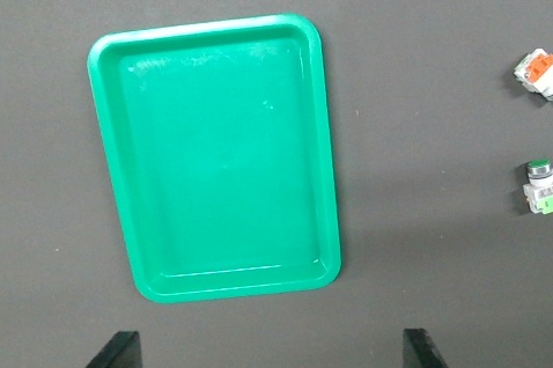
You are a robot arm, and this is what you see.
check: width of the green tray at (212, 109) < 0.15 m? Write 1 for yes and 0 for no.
0
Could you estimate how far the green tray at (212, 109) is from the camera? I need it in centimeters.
The camera is 53.9 cm from the green tray at (212, 109).
